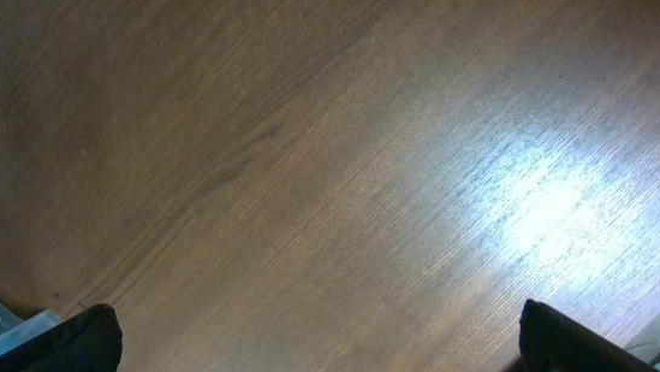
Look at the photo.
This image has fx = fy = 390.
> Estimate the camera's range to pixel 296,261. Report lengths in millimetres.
344 millimetres
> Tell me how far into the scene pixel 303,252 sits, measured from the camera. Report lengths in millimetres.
343 millimetres
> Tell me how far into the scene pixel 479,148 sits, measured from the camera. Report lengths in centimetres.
34.4 centimetres
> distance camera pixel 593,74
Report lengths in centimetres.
34.4 centimetres
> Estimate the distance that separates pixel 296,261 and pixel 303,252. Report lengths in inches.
0.4 inches
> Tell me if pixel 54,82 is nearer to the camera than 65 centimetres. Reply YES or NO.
YES
